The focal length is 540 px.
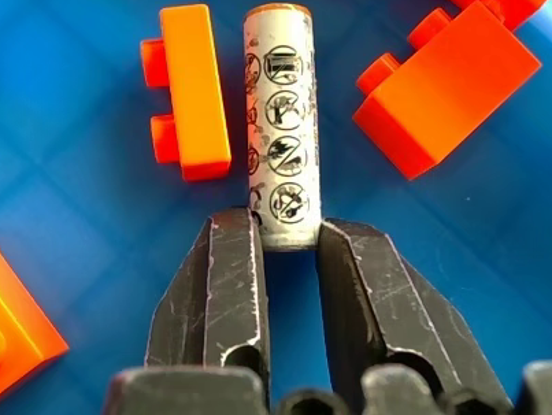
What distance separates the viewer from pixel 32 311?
10.1cm

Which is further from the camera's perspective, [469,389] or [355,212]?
[355,212]

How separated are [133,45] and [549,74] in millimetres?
99

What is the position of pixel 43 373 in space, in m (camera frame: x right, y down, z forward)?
(-0.046, 0.033, 0.104)

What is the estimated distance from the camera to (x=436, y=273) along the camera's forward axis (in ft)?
0.391

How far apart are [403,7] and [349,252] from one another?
0.074 metres

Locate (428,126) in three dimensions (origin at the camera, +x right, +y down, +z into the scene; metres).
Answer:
(0.030, -0.016, 0.110)

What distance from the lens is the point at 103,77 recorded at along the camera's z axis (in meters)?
0.119

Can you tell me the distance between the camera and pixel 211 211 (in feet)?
0.380

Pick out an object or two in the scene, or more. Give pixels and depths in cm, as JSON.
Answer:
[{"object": "printed silvery cylindrical battery", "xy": [282, 121], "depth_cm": 10.4}]

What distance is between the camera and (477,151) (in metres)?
0.126

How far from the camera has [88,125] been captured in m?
0.117

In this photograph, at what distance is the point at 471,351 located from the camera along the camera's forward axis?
69mm

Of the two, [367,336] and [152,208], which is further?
[152,208]

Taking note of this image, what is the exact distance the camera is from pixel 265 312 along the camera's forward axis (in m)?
0.074

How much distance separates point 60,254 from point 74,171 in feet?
0.059

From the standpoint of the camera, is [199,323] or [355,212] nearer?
[199,323]

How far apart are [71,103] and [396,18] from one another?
78mm
